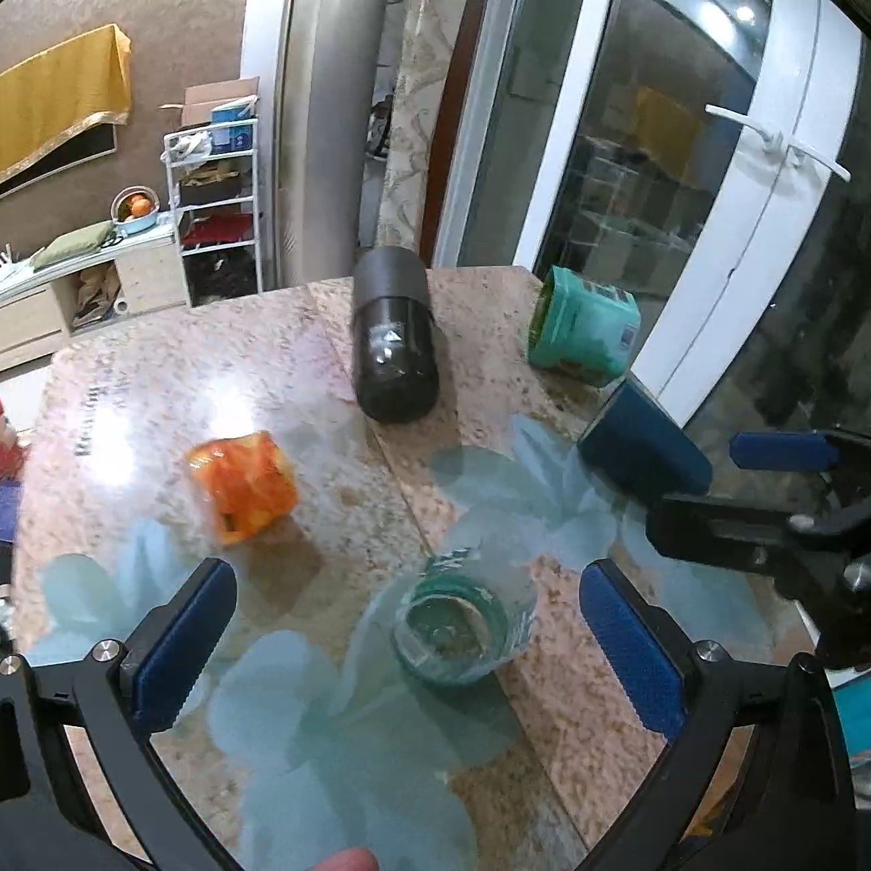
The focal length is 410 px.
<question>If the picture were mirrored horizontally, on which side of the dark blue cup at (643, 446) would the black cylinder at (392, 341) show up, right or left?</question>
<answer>right</answer>
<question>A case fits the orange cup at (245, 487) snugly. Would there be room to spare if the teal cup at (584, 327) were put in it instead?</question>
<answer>no</answer>
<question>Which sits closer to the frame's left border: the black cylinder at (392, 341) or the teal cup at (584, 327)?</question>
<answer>the black cylinder</answer>
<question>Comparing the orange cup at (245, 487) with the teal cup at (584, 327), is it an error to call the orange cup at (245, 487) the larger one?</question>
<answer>yes</answer>
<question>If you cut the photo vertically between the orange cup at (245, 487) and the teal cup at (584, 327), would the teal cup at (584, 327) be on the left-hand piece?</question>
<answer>no</answer>
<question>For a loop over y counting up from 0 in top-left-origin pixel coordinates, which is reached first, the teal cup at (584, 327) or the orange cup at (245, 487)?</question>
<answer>the teal cup</answer>
